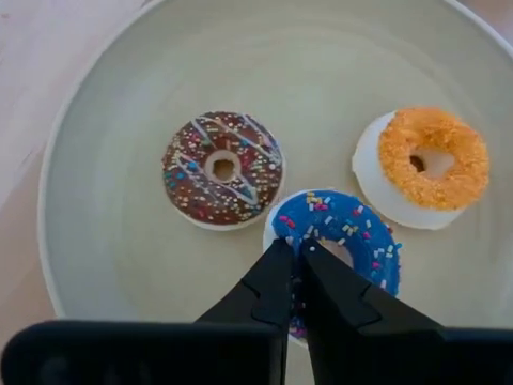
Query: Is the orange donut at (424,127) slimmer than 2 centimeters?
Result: nope
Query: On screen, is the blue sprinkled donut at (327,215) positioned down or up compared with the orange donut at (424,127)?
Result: down
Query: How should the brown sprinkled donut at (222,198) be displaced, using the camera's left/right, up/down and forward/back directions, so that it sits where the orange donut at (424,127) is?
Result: right by 7.6 centimeters; up by 2.7 centimeters; forward by 0.2 centimeters
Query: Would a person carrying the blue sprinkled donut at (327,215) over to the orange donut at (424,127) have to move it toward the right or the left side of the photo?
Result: right
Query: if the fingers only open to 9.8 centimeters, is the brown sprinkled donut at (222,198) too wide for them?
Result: nope
